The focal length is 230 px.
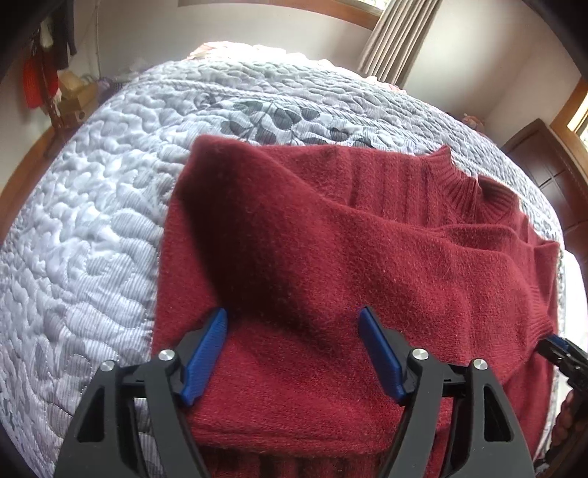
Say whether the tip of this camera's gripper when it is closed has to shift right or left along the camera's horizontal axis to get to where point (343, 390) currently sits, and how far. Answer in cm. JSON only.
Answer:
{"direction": "right", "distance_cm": 2.6}

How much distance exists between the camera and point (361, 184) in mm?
162

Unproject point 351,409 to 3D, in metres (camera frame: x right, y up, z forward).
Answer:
(0.030, -0.082, 0.093)

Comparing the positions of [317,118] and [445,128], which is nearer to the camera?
[317,118]

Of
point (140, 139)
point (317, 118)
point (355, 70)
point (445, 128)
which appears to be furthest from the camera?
point (355, 70)

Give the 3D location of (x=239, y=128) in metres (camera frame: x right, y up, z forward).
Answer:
(-0.046, 0.104, 0.170)

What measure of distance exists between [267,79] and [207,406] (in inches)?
12.31

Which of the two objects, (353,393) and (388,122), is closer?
(353,393)

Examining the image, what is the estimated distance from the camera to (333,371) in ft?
0.341

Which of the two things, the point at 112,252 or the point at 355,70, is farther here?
the point at 355,70

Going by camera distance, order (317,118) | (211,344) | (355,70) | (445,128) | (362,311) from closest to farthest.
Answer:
(211,344)
(362,311)
(317,118)
(445,128)
(355,70)

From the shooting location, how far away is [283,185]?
0.382ft

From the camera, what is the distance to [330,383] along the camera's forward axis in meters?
0.101

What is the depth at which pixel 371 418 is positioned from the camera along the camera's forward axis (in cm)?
9.0

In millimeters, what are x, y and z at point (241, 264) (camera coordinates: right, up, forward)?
(-25, -7, 109)

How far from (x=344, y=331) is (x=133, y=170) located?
17.1 cm

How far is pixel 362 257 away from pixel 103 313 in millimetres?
144

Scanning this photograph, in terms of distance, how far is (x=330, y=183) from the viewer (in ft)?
0.511

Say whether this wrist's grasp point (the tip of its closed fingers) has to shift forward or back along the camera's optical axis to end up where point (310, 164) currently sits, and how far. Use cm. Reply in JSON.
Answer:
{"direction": "forward", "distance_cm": 3.0}

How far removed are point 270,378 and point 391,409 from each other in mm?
69

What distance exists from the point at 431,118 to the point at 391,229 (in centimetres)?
24.2

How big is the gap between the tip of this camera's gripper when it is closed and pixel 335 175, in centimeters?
9.9

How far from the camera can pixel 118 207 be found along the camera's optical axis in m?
0.106

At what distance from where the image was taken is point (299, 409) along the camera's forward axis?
89 millimetres

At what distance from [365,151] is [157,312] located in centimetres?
19.2

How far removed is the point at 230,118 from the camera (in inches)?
6.68

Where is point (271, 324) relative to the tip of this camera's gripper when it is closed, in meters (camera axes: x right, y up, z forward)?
(-0.011, -0.003, -0.019)
